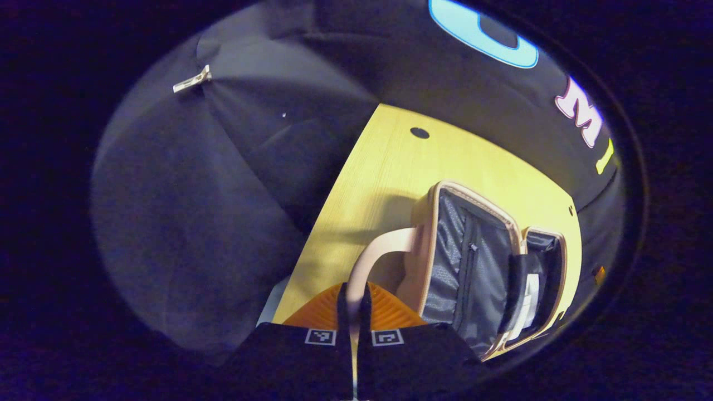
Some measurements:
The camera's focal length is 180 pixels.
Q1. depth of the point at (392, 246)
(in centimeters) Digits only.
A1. 18.0

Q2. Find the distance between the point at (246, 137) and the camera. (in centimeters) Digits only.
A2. 37.1

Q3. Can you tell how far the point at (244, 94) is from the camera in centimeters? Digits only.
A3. 30.0

